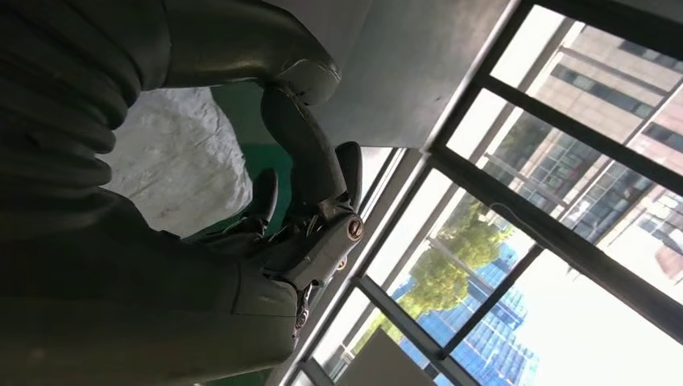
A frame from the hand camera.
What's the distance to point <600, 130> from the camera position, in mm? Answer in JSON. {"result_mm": 1323}
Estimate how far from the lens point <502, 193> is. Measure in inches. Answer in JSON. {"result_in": 60.5}
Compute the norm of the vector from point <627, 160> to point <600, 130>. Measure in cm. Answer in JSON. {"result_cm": 14.5}
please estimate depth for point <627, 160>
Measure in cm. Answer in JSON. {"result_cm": 127.4}
